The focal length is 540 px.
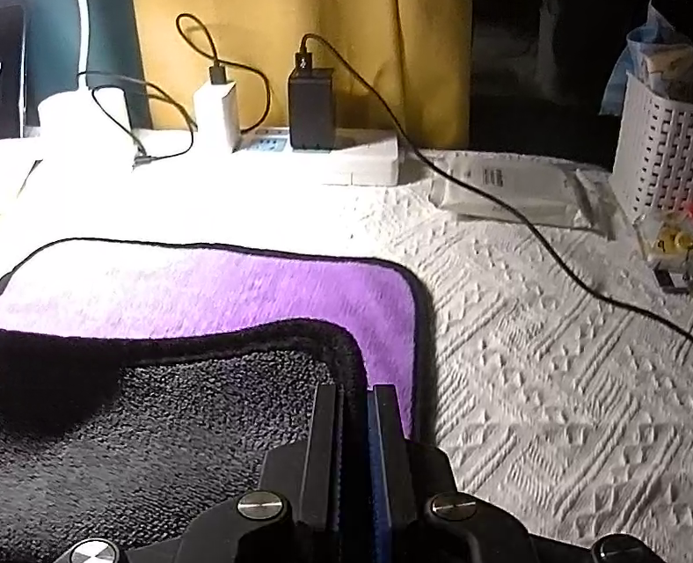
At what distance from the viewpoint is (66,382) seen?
0.16 meters

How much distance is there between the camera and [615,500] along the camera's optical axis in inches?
8.50

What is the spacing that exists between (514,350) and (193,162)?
32.5cm

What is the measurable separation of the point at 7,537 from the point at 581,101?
540 millimetres

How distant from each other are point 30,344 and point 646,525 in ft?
0.89

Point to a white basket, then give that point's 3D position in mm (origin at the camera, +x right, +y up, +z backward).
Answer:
(680,152), at (267, 100, -365)

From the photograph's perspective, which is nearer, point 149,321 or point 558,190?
point 149,321

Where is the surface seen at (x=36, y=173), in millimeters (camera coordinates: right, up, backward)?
(-307, 103, -465)

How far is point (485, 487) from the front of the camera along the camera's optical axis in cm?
23.3

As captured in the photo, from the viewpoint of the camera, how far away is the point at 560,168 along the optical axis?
47.5 centimetres

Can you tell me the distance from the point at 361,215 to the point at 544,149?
22.1cm

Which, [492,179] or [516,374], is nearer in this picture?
[516,374]

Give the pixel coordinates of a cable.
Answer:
(667, 315)

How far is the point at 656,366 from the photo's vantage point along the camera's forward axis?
0.943 ft

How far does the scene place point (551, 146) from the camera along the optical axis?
50.7cm

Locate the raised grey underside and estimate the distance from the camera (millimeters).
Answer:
(51,429), 155 millimeters

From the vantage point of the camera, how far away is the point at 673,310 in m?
0.33

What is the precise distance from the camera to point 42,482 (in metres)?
0.14

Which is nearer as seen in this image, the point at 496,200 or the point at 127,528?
the point at 127,528

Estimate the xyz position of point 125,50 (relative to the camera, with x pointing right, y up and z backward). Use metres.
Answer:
(-0.232, 0.238, -0.495)
